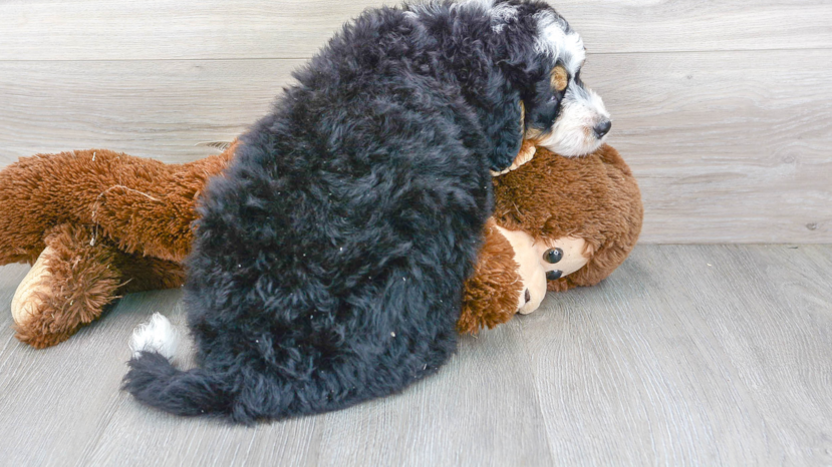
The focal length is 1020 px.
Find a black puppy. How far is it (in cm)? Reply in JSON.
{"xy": [365, 207], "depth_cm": 72.4}
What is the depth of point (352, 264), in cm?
72.2
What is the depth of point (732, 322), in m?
0.839
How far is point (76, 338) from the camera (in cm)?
84.1
